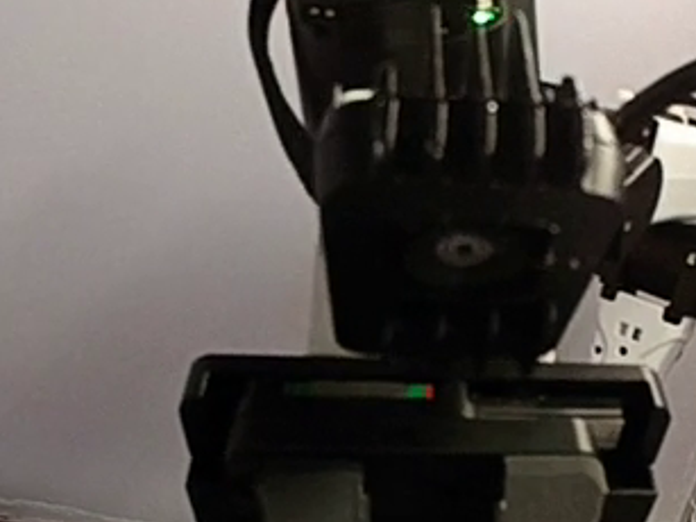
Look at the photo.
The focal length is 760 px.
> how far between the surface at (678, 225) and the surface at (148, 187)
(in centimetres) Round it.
The distance is about 42cm.
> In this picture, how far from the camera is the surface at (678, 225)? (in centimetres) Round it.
Looks like 42cm.
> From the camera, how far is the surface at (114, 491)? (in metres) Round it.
The surface at (114, 491) sits about 0.72m away.
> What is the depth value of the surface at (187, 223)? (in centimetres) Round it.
I'd estimate 64cm.
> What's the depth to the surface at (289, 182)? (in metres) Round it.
0.63m from the camera.
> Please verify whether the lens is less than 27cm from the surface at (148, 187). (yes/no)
No
